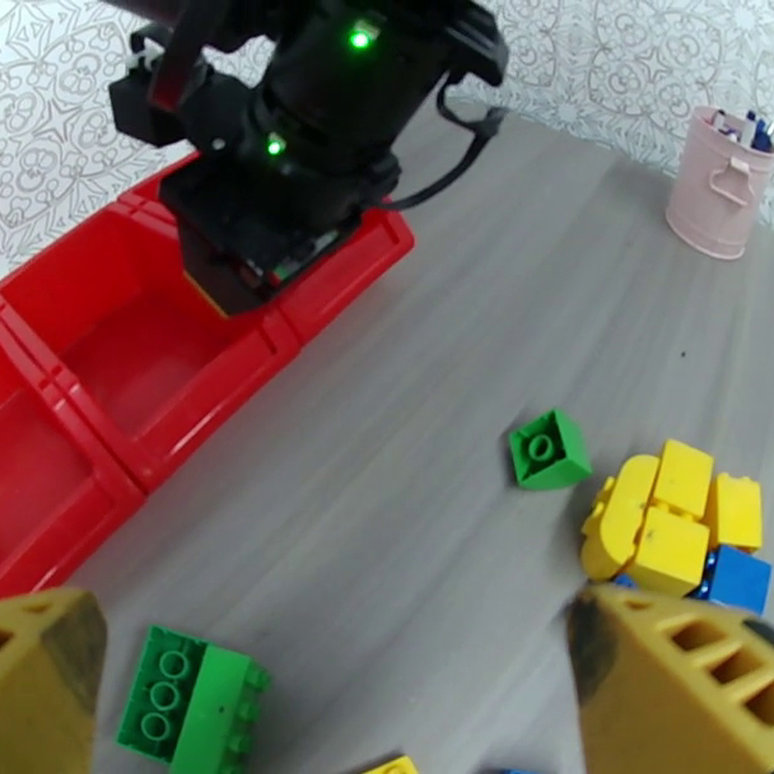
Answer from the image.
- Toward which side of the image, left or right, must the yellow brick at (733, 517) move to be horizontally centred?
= left
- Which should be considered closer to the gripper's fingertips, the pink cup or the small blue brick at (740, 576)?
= small blue brick
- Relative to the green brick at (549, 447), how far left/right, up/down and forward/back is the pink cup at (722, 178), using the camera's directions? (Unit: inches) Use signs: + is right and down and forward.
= (8, -8, 2)
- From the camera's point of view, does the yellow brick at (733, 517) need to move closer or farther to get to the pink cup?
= farther
